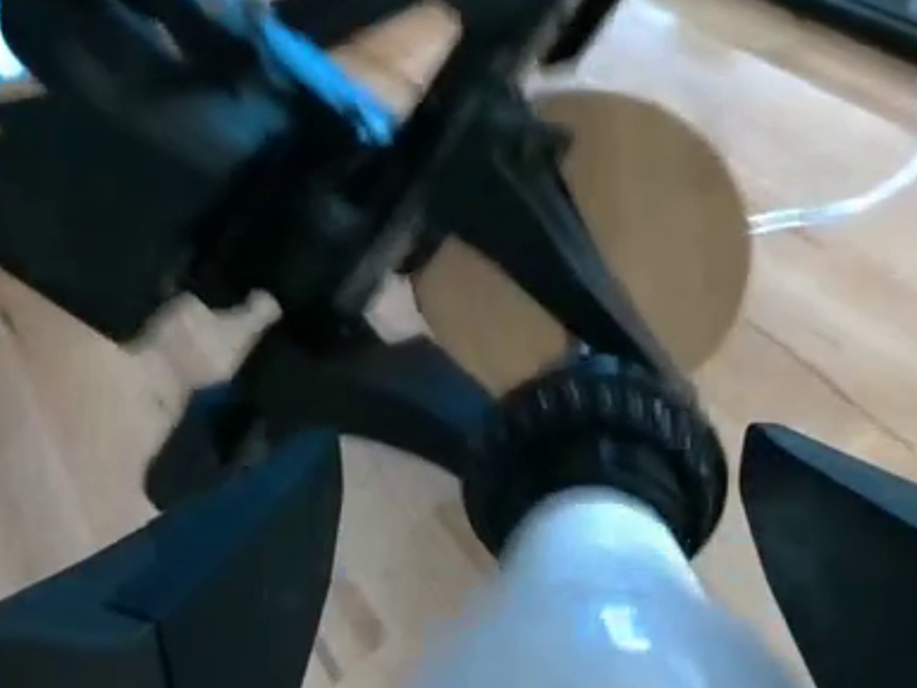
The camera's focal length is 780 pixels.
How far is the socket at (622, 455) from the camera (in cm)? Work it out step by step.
True size: about 5.0 cm
Edges: (474, 455), (724, 455)
Apparent size = 724 - 474 = 250 px
Depth = focal length * true size / apparent size = 780 * 5.0 / 250 = 15.6 cm
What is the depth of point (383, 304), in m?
0.419
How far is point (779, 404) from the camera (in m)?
0.354
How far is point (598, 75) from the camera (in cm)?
52.6
